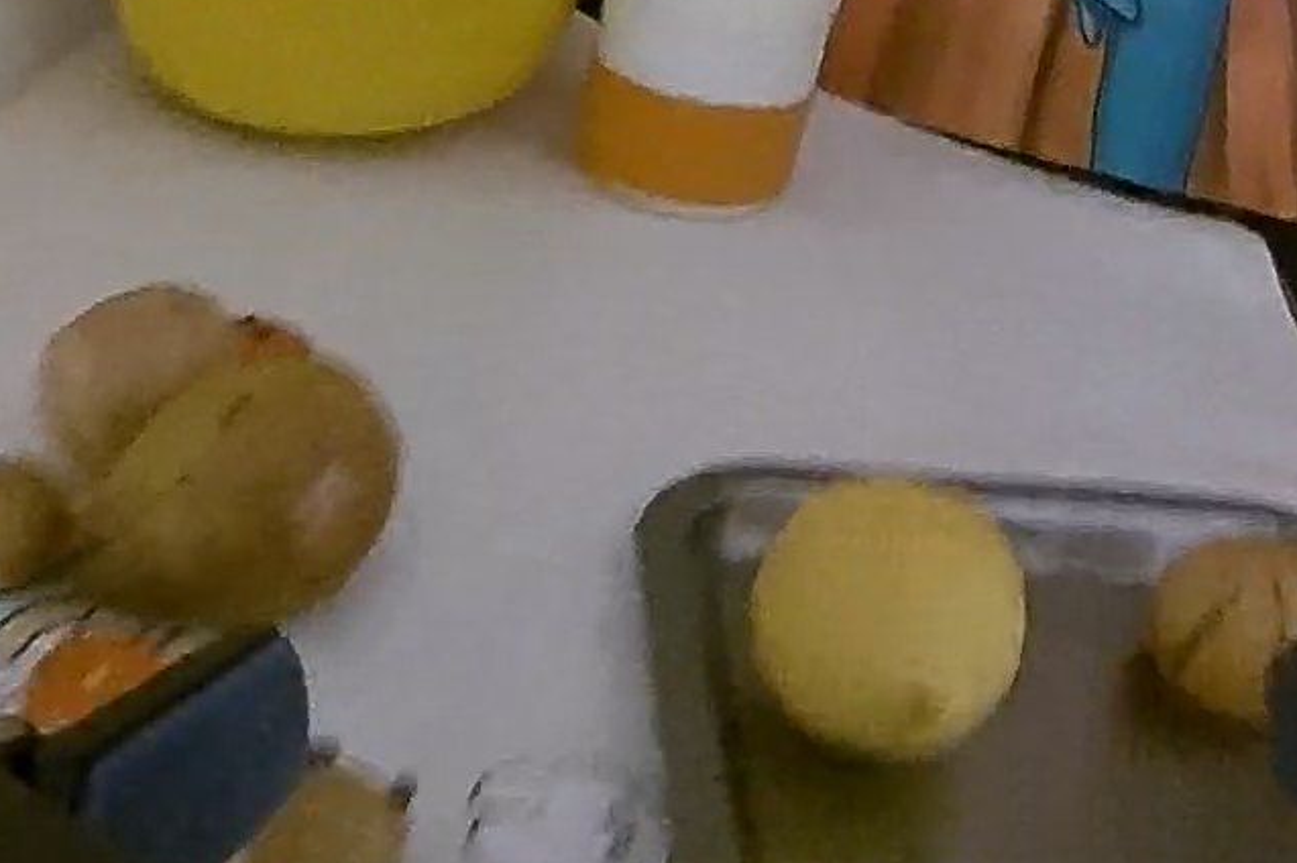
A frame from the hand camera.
Operator: I'm trying to figure out the layout here. Is the large yellow-brown oval fruit near column 249, row 501 on the left or the right of the round pale yellow fruit near column 894, row 585 in the photo?
Robot: Left
Operator: Would the round pale yellow fruit near column 894, row 585 be too wide for fingers opened to 8 cm?
Robot: No
